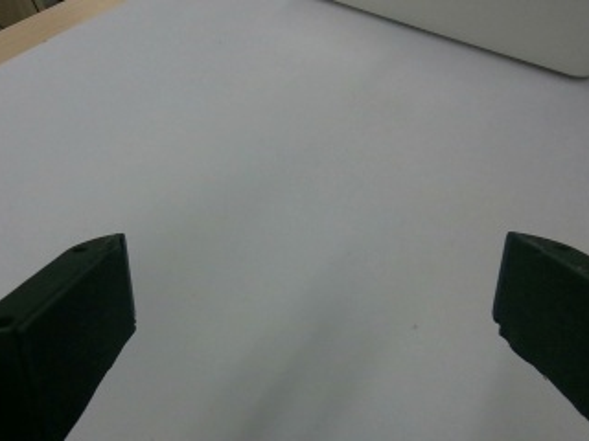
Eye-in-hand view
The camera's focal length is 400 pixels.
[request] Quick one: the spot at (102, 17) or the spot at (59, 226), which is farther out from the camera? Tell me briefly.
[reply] The spot at (102, 17), I'd say.
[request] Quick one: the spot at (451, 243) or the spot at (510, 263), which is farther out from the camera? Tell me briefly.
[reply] The spot at (451, 243), I'd say.
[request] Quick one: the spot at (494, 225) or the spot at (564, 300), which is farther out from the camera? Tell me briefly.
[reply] The spot at (494, 225), I'd say.
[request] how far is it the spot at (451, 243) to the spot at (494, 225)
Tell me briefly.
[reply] About 0.028 m.
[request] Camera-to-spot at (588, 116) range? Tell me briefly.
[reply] 0.274 m, roughly.
